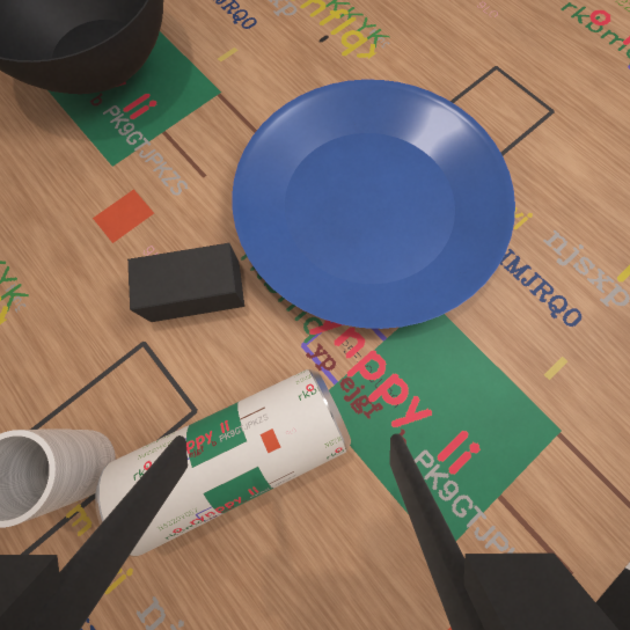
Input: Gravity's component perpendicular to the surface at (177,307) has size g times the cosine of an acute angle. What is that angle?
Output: 89°.
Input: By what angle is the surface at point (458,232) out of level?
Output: 20°.
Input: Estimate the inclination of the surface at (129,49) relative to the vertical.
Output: 15°.
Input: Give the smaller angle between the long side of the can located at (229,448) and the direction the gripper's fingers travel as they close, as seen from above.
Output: 25°.
